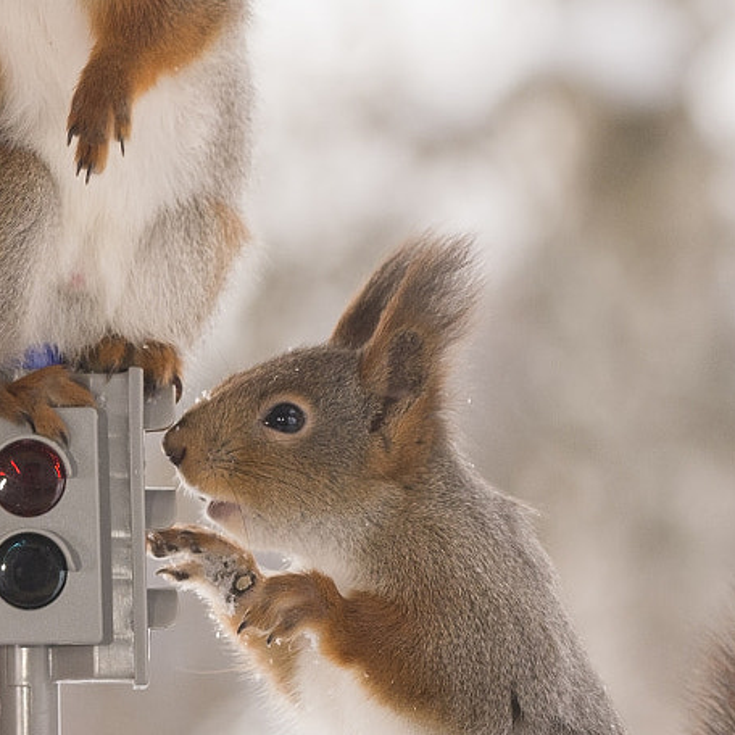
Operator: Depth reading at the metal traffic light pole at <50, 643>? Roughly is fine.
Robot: Roughly 80 centimeters from the viewpoint.
